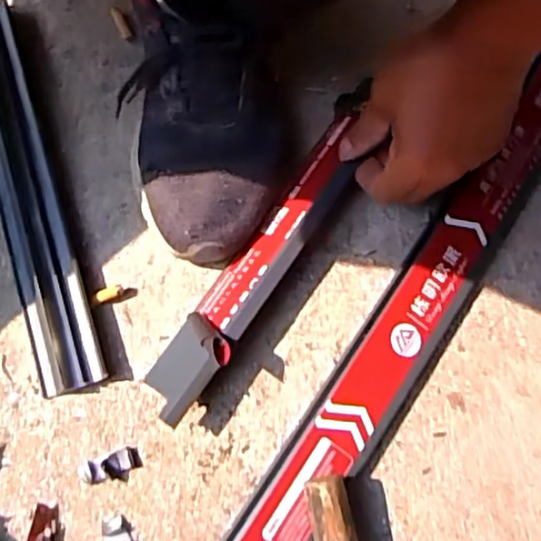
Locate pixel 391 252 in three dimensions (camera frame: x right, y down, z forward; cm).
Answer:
(9.1, -1.4, 50.4)

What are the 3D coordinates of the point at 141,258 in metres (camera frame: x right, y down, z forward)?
(-0.095, -0.009, 0.486)

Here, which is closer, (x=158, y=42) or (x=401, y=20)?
(x=158, y=42)

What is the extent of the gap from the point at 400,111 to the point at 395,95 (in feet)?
0.04

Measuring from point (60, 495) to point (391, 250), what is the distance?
11.38 inches

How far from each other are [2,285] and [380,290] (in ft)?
0.90

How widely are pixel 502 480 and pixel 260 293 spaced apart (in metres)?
0.21

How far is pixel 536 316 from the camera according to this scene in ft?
1.62

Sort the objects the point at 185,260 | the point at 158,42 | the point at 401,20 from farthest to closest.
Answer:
the point at 401,20
the point at 185,260
the point at 158,42

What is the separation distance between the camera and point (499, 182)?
502 millimetres

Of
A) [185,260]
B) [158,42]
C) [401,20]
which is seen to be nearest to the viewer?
[158,42]

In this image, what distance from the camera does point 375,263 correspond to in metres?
0.50

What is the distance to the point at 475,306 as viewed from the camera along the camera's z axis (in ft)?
1.61

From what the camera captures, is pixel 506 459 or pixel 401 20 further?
pixel 401 20

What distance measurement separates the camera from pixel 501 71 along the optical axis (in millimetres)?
392

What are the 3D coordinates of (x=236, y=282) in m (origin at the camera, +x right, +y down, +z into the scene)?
(-0.024, 0.008, 0.470)

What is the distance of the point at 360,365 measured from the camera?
452mm

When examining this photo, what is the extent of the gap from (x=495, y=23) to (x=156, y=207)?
9.66 inches

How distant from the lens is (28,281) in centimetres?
47.1

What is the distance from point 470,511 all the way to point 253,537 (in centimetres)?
14.7

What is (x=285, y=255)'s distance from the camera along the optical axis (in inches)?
18.24

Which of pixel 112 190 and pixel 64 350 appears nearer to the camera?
pixel 64 350

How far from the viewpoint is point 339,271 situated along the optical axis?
0.49 metres
